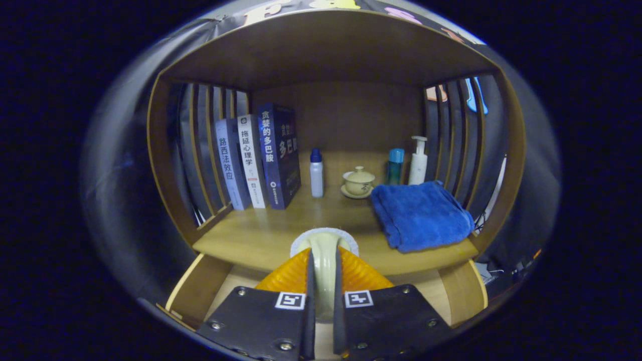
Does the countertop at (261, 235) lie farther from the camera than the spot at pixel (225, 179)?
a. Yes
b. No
b
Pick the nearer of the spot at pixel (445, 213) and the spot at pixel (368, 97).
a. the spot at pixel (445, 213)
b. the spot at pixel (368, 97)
a
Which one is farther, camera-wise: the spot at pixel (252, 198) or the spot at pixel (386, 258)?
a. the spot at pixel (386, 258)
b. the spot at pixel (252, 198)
b
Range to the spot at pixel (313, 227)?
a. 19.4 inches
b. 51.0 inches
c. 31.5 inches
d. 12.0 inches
d
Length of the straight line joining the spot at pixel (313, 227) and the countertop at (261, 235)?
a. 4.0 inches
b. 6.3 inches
a
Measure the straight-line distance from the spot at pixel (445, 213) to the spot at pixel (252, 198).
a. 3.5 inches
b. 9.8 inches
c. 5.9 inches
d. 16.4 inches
d
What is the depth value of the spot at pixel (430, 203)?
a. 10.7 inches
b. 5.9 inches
a
